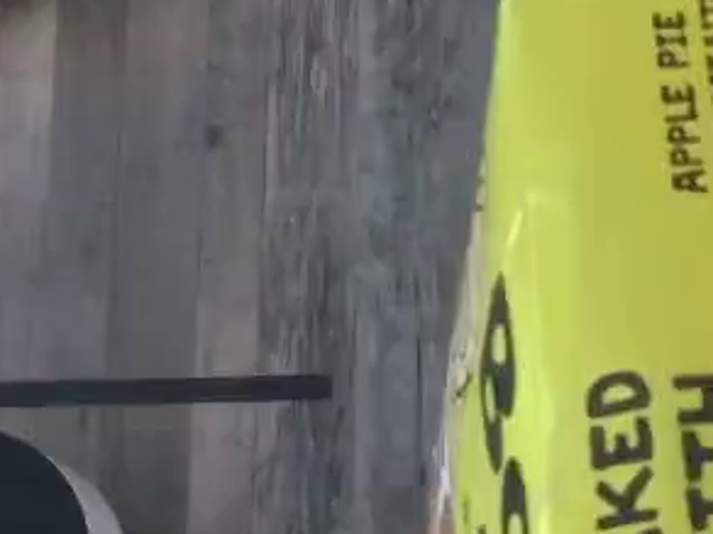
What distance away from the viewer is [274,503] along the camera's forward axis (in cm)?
105.1

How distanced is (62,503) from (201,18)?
526mm

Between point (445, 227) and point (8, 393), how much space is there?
0.343m

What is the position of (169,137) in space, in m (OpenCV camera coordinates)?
(-0.143, -0.099, 1.128)

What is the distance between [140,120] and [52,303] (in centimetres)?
15.6

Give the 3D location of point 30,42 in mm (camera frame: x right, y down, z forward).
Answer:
(-254, -175, 1155)

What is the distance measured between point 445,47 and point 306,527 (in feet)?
1.256

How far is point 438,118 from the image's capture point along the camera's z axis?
1.125 metres

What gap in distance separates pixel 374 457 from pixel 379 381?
0.055 metres

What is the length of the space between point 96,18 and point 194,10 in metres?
0.077

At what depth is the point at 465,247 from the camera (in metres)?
1.097

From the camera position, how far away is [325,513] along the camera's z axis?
104.9 cm

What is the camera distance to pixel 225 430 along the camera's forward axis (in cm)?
106.7

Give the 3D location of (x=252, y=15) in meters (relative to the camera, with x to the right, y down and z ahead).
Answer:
(-0.082, -0.197, 1.153)

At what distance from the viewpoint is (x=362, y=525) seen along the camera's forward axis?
104.5 cm

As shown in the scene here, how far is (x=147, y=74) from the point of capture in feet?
3.752

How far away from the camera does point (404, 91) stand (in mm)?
1132

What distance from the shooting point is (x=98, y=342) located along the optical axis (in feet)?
3.568
